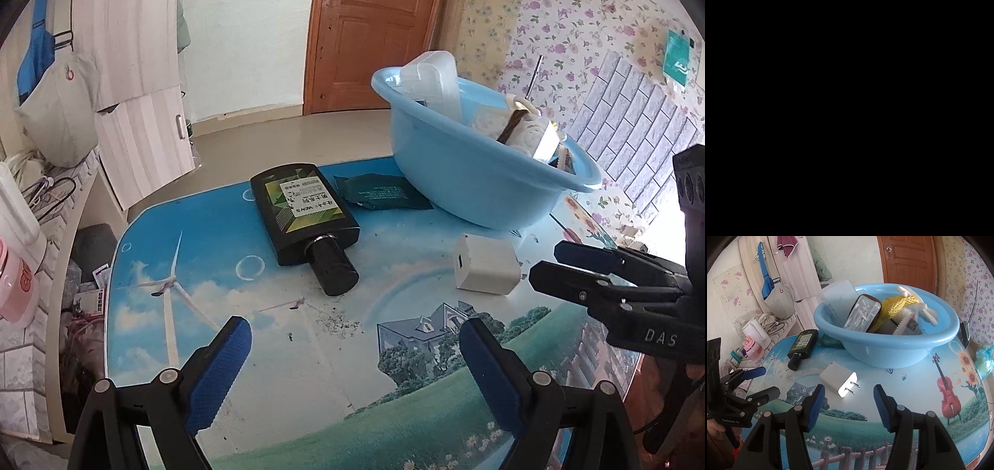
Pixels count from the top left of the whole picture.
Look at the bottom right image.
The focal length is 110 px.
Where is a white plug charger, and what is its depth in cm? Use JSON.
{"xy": [839, 379], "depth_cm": 15.0}
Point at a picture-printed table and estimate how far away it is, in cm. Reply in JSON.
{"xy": [913, 385], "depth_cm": 14.4}
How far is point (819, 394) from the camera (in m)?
0.098
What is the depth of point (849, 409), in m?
0.142
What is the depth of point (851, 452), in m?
0.099
